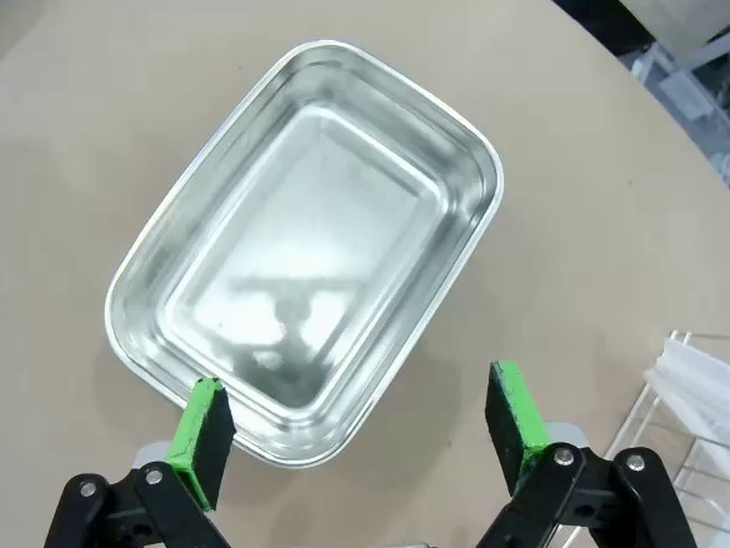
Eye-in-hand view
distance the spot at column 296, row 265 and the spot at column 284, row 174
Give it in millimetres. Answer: 53 millimetres
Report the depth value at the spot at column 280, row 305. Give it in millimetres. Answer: 246 millimetres
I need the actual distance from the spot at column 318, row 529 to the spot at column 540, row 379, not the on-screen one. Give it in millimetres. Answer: 165 millimetres
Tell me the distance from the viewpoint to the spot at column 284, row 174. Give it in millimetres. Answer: 253 millimetres
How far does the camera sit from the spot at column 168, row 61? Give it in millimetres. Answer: 250 millimetres
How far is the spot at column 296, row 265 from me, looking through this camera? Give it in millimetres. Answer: 249 millimetres
